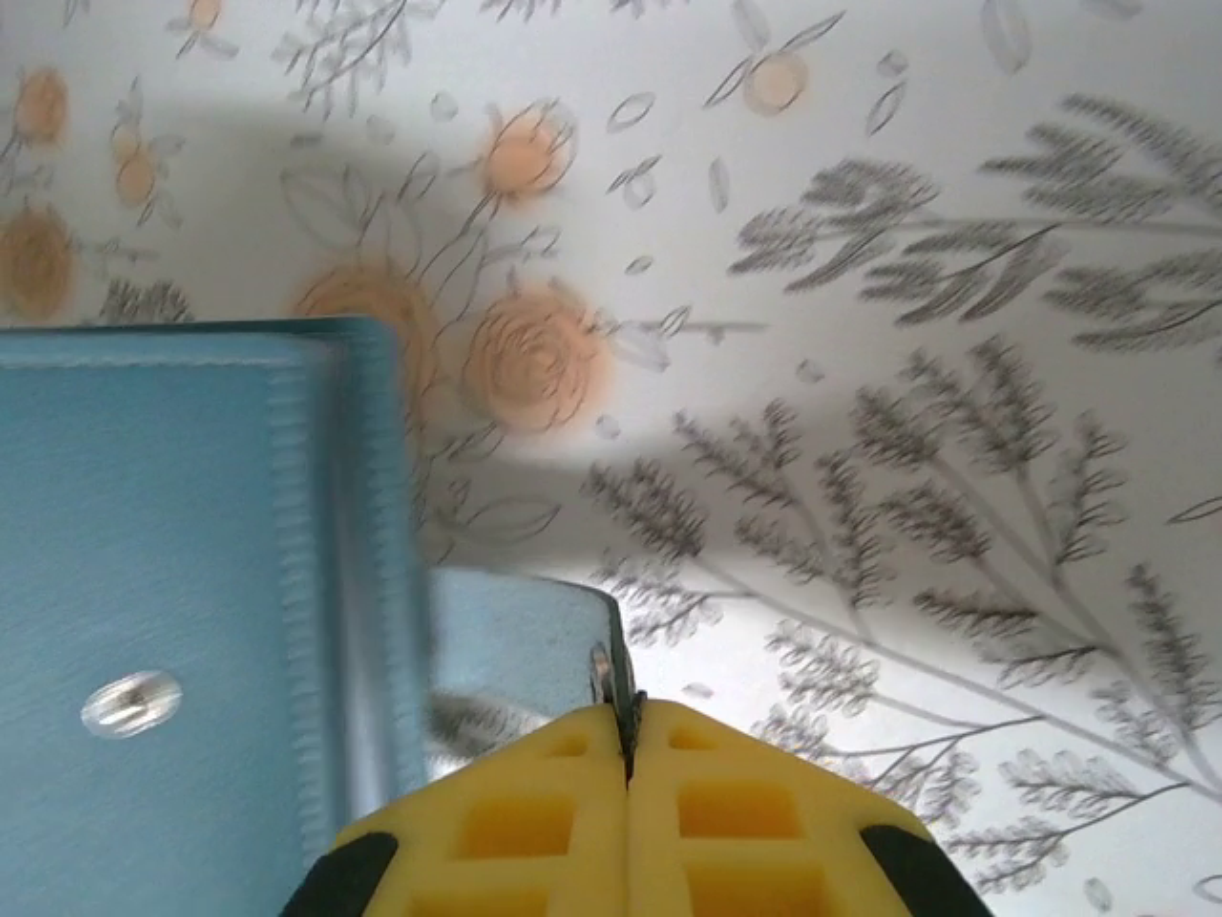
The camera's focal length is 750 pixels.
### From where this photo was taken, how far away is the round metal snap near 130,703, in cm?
11.0 cm

